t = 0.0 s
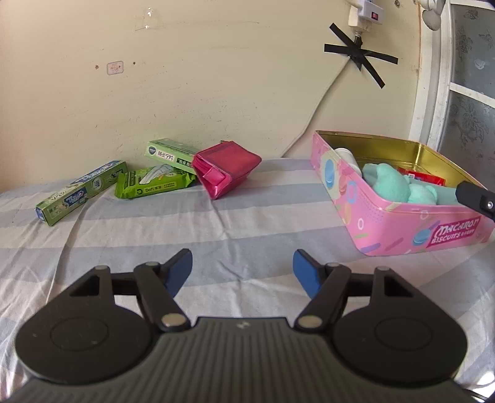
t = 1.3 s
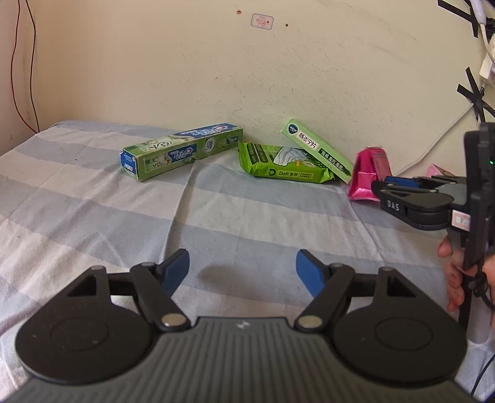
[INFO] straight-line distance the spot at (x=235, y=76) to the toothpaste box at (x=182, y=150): 0.165 metres
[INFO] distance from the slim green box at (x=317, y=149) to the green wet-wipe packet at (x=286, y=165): 0.057 metres
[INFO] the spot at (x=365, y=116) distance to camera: 0.352 metres
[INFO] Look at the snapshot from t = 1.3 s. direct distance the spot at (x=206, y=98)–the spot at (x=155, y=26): 0.167 metres
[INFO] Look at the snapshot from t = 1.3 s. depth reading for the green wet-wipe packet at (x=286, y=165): 0.294 metres
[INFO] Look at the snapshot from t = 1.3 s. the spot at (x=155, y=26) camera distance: 0.289 metres
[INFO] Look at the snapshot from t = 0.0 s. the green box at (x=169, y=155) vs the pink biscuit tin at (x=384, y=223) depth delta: 0.155 metres
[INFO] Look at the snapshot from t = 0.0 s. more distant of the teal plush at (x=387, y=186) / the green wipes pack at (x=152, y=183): the green wipes pack
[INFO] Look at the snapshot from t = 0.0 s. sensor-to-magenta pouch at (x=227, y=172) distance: 0.310 metres
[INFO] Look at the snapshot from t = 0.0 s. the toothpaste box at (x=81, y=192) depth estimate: 0.319 metres
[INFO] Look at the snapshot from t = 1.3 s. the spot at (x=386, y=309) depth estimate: 0.058 metres
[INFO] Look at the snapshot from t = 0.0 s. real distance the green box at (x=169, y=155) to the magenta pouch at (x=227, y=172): 0.117 metres
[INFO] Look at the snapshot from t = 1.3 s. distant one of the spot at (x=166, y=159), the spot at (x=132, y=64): the spot at (x=132, y=64)
